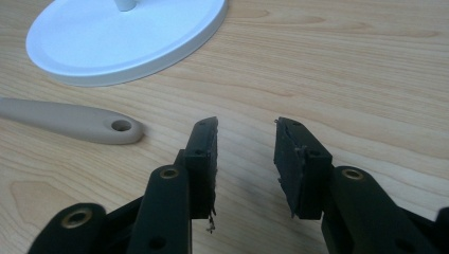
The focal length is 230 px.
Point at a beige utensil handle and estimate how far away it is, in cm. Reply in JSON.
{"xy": [97, 125], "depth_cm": 14.9}
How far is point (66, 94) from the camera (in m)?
0.194
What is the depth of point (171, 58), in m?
0.192
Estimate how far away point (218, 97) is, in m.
0.169
